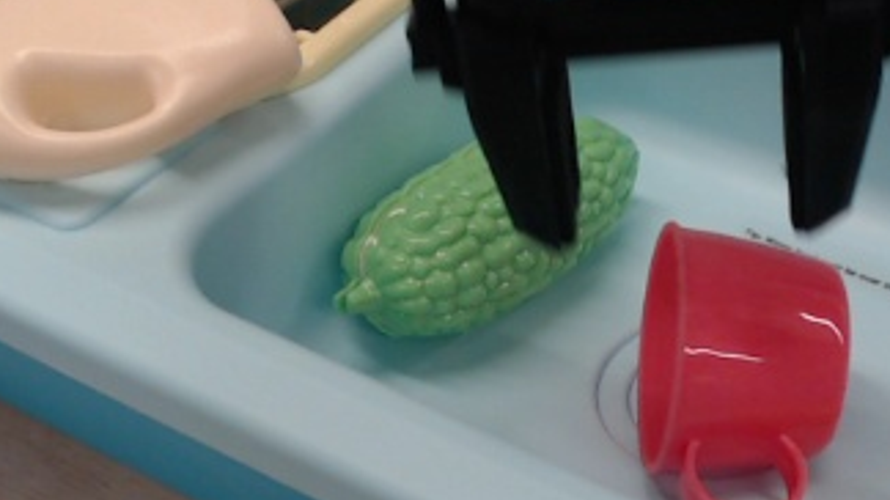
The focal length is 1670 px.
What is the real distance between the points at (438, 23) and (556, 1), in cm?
2.3
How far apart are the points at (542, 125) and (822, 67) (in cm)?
5.4
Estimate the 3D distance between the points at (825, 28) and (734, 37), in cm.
2.0
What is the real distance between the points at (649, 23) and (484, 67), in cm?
3.2
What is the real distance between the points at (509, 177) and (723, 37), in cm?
4.9
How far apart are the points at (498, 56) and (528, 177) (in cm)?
2.8
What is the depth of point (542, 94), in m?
0.323
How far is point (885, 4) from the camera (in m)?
0.300
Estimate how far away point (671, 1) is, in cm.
31.2
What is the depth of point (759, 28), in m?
0.313
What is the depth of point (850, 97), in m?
0.312
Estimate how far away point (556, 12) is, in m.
0.314
